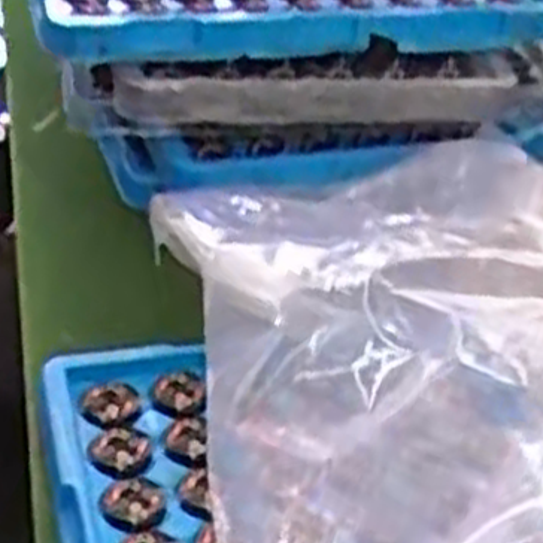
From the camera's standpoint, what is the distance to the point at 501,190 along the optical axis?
0.764m

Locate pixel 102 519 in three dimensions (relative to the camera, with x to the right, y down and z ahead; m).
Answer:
(-0.085, 0.124, 0.567)

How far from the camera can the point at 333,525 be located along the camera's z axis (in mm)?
561

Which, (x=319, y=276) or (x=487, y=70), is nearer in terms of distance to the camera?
(x=319, y=276)

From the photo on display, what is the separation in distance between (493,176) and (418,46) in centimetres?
12.5

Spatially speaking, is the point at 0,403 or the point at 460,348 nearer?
the point at 460,348

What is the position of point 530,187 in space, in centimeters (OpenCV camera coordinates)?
(16.6, -5.3, 75.0)

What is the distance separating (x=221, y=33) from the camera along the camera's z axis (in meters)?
0.795

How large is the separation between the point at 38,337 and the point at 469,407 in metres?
0.264

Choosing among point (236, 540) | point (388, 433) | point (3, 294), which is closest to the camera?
point (236, 540)

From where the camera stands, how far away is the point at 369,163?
80.9 centimetres

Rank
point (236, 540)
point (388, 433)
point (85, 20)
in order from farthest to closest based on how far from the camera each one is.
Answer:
point (85, 20) > point (388, 433) > point (236, 540)

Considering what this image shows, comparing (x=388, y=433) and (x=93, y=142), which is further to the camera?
(x=93, y=142)

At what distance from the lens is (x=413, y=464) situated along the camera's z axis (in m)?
0.609

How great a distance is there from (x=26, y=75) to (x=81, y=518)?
0.416 meters

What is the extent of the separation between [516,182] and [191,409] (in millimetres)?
277

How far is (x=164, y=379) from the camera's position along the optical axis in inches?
25.61

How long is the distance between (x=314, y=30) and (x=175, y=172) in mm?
137

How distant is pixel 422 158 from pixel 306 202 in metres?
0.104

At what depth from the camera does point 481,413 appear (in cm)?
61.6

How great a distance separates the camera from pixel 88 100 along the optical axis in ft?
2.700

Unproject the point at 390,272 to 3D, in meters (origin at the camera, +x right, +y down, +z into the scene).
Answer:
(0.063, 0.001, 0.613)

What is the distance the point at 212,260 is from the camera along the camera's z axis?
0.662 metres
